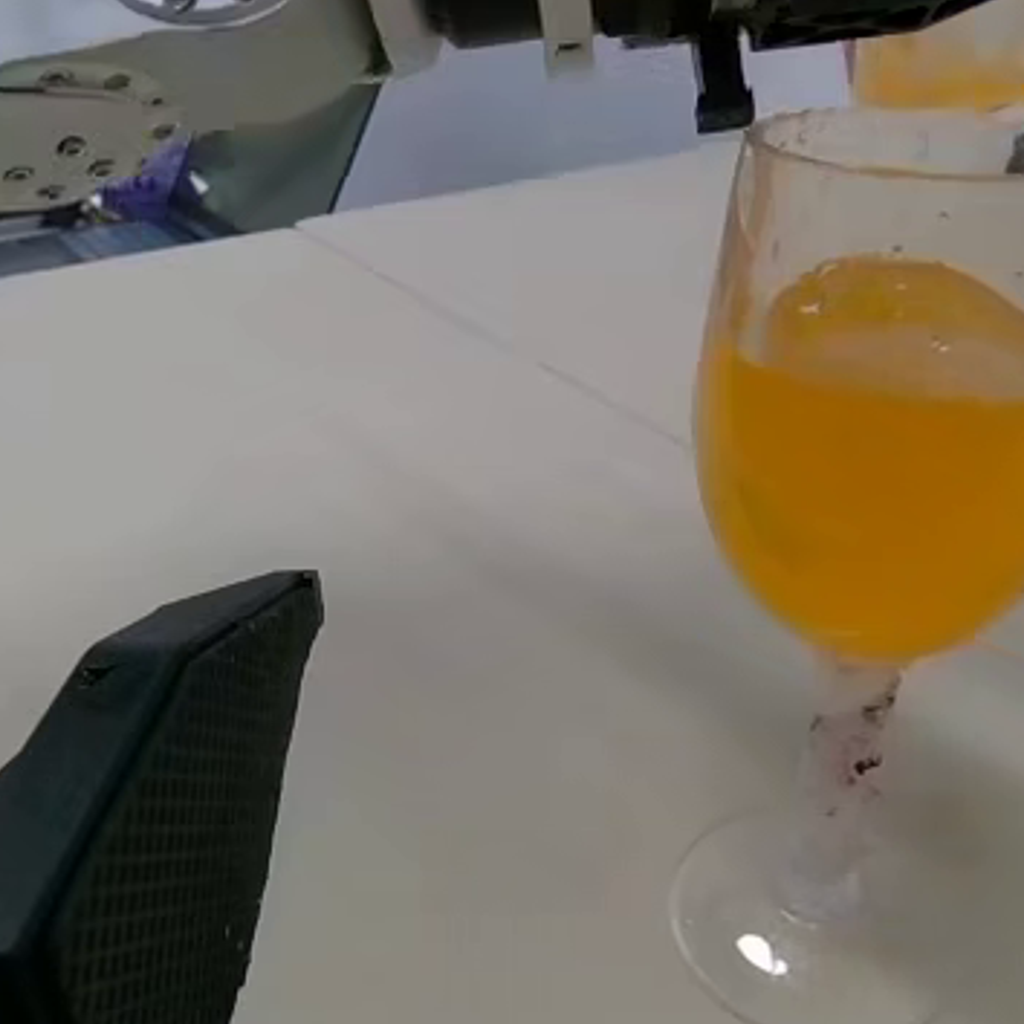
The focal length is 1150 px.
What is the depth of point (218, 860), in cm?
7.8
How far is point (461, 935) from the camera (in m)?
0.25
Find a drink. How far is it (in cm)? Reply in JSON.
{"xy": [898, 444], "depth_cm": 18.1}
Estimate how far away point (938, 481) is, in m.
0.18
